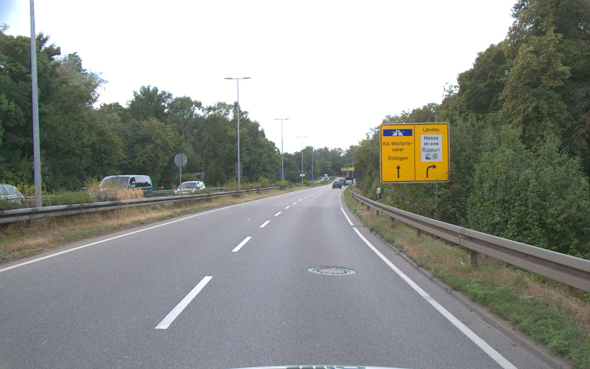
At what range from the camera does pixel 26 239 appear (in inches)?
474

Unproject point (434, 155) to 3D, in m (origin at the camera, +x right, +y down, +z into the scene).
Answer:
(5.36, -0.98, 19.81)

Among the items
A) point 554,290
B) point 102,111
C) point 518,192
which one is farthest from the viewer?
point 102,111

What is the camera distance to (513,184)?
47.2 ft

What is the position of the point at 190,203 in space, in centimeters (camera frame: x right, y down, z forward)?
(-645, 123, 2924)

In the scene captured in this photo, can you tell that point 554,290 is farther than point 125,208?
No

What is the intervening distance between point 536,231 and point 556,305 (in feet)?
26.9

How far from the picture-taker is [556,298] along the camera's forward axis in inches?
237

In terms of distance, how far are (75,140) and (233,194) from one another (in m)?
21.0

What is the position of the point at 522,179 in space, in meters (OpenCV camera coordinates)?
(6.29, -0.07, 13.99)

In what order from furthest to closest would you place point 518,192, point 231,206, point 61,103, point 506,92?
point 61,103, point 231,206, point 506,92, point 518,192

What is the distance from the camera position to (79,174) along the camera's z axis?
51.8m

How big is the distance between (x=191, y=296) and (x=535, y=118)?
1985 cm

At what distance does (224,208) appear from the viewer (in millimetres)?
28404

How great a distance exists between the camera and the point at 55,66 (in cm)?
4401

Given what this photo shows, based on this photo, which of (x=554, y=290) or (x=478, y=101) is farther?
(x=478, y=101)

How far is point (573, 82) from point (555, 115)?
2.42 meters

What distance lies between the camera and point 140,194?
2219 cm

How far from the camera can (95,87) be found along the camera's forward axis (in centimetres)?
5946

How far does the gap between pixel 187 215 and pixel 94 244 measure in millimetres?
10384

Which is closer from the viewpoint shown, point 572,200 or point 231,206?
point 572,200

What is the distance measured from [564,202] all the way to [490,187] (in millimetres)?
3216

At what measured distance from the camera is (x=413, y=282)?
8150 millimetres
